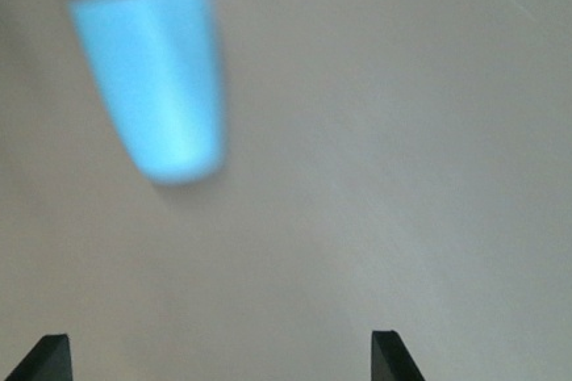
The straight-line distance between the gripper tips and the light-blue cup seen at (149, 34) is 17 cm.
